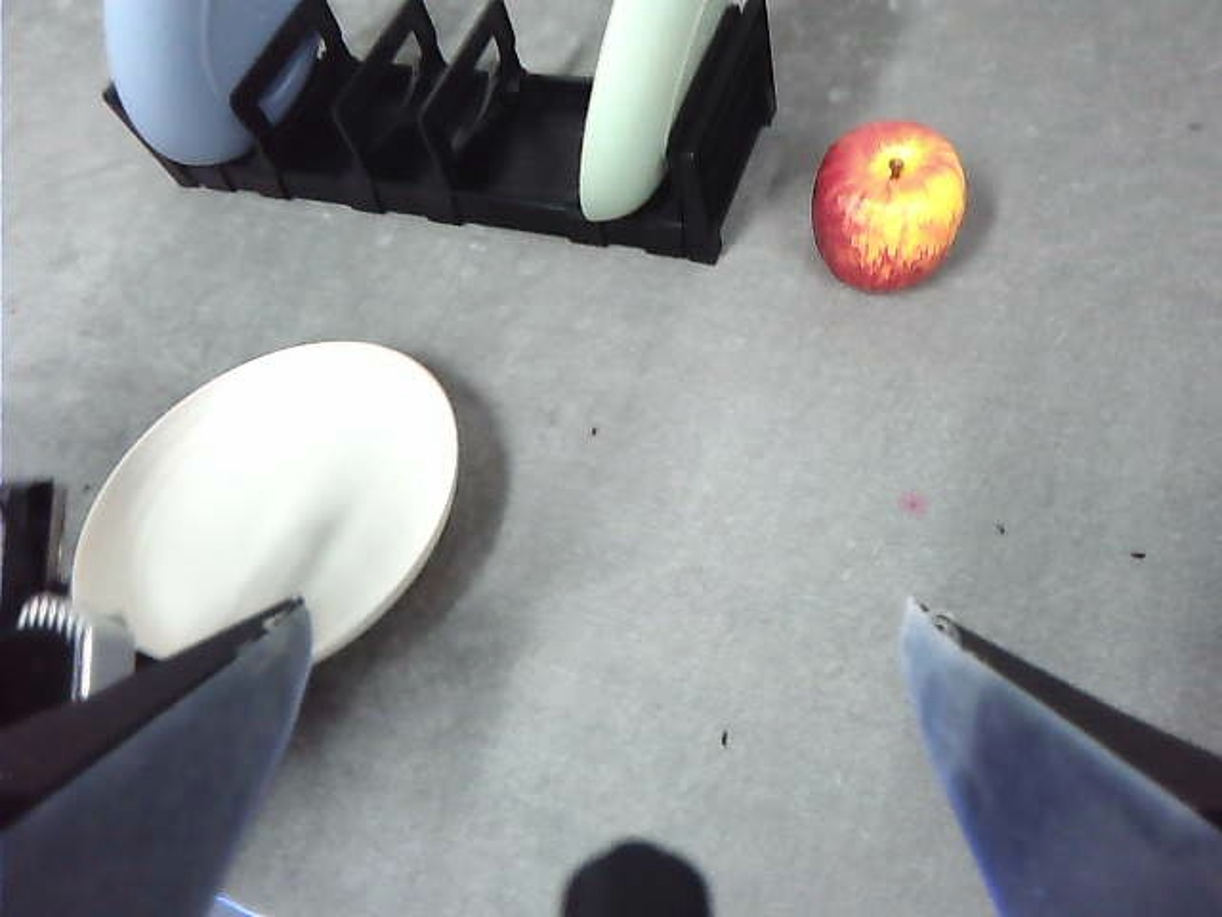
Q1. How do the apple and the rack compare, which is closer to the camera?
A1. apple

Q2. The apple width, in centimetres? Digits only.
A2. 6.8

